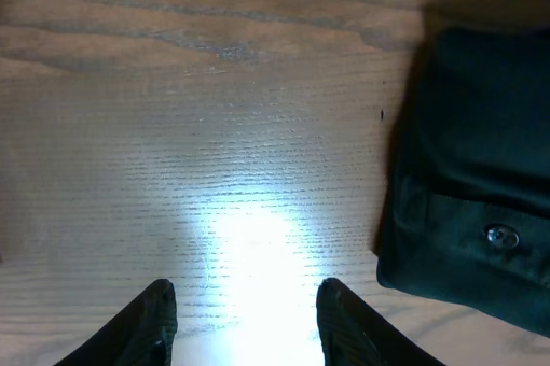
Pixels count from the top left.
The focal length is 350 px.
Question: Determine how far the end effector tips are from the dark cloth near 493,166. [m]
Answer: 0.149 m.

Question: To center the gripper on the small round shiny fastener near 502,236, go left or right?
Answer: Right.

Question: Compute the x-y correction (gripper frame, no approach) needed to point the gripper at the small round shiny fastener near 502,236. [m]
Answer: Right 0.130 m, then down 0.034 m.

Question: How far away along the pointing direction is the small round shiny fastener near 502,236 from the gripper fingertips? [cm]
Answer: 7.4 cm.

